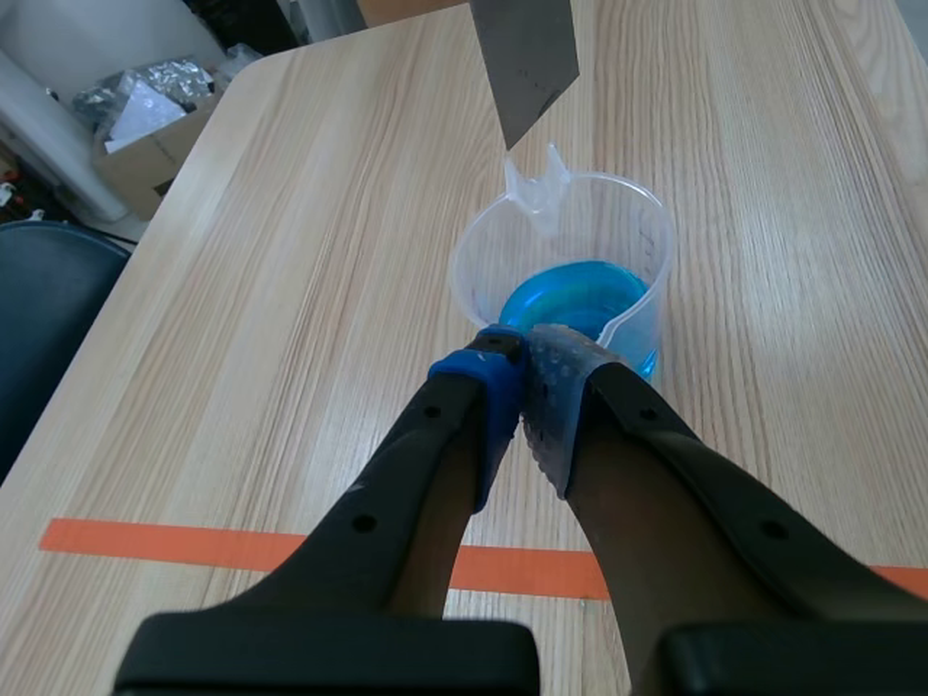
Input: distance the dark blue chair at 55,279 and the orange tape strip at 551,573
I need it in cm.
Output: 46.9 centimetres
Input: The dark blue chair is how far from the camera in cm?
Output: 47.1 centimetres
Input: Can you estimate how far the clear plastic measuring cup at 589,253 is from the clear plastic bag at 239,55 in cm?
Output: 219.8 centimetres
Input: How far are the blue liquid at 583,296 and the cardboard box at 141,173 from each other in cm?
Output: 206.7 centimetres
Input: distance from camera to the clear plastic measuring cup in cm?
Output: 28.7 centimetres
